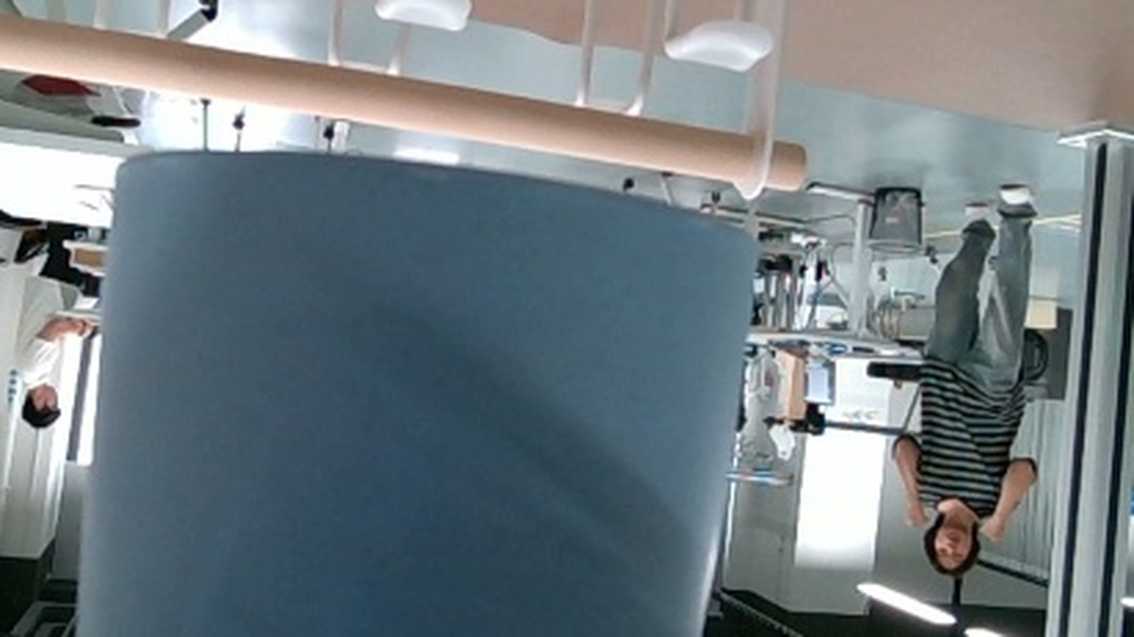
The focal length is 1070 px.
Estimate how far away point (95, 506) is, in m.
0.108
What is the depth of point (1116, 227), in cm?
85.4
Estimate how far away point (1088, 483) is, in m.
0.852
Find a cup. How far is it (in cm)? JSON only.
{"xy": [401, 539], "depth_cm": 9.3}
